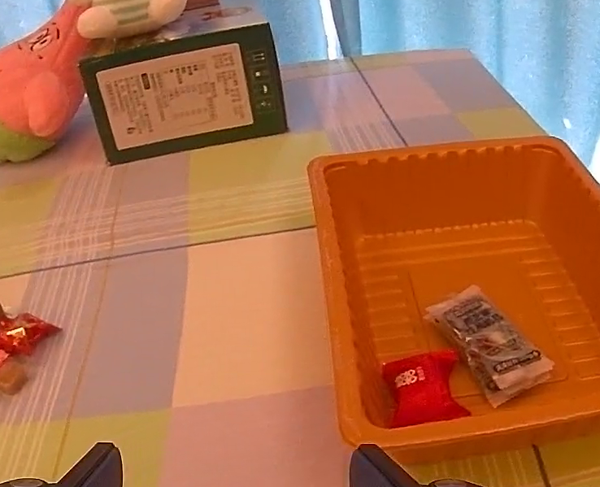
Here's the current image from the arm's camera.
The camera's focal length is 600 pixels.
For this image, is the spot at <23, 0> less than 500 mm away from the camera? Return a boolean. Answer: false
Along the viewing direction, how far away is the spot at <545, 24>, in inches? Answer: 33.1 in
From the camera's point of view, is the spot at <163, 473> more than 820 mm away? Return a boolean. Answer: false
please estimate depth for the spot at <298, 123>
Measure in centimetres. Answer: 69.0 cm
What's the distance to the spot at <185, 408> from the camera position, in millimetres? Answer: 379 mm
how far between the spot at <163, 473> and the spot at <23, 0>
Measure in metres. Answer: 0.896 m
